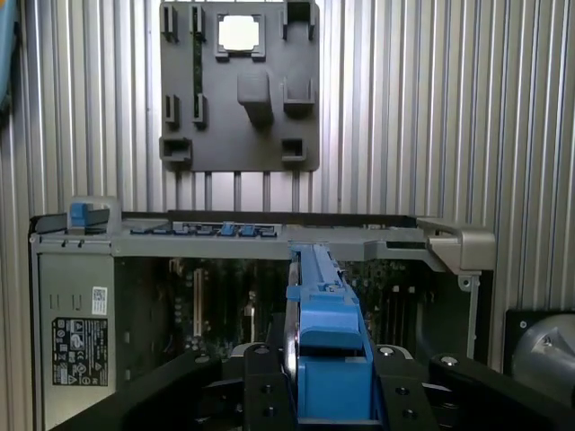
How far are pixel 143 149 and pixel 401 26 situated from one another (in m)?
0.377

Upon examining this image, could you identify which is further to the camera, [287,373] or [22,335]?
[22,335]

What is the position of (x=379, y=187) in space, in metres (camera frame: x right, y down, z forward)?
(0.124, -0.045, 0.477)

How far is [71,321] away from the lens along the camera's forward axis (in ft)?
1.047

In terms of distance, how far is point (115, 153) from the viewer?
0.465 meters

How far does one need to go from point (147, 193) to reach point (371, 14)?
1.240ft

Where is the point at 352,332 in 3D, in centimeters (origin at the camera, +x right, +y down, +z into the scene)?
(2.0, 3.4, 10.8)

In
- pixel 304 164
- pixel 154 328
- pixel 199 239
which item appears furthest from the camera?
pixel 304 164

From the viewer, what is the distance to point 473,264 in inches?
12.52

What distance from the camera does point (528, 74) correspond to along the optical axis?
0.474 metres

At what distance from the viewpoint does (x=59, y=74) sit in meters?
0.459

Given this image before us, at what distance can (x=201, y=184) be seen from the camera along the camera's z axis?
0.471 meters

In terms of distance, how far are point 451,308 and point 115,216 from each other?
1.179 feet

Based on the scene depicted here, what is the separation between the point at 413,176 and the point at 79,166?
44.4 cm

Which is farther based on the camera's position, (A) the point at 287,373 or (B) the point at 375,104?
(B) the point at 375,104

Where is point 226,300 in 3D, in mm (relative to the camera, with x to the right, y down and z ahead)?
(-79, 106, 472)

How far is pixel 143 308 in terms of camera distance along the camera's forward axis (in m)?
0.386

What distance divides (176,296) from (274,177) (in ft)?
0.667

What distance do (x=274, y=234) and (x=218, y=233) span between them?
0.052 metres

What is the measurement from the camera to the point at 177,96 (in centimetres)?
45.7

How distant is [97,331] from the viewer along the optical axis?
321mm

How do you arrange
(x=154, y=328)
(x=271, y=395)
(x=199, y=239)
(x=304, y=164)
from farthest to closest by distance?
(x=304, y=164) > (x=154, y=328) > (x=199, y=239) > (x=271, y=395)

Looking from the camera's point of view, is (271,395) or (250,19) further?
(250,19)
